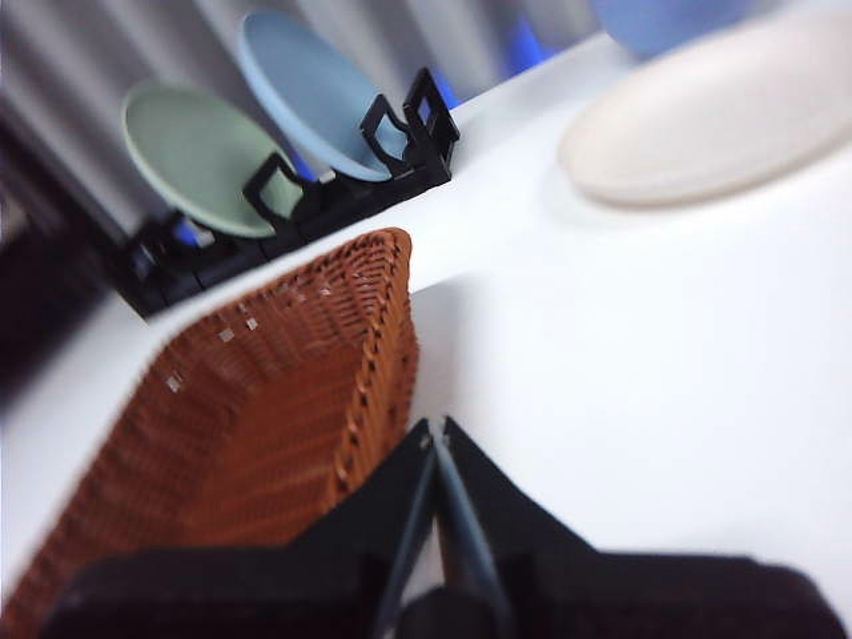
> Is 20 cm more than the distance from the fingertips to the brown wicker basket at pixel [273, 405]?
No.
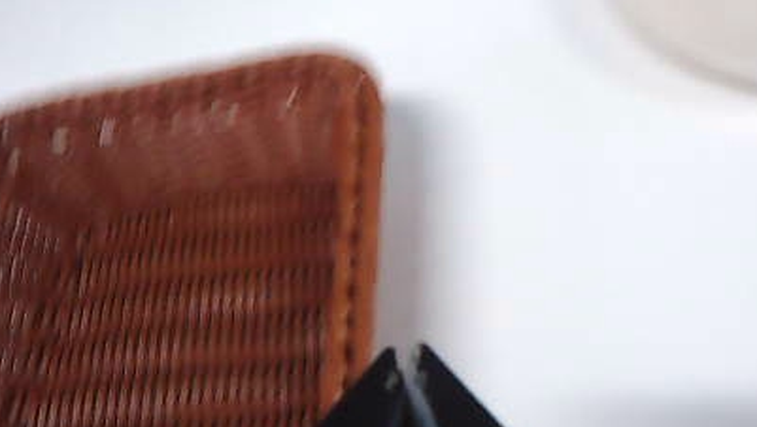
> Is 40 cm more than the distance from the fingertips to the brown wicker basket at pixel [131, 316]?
Yes.
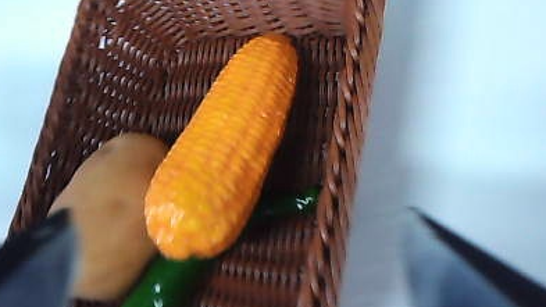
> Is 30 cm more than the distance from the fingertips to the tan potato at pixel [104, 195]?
Yes.
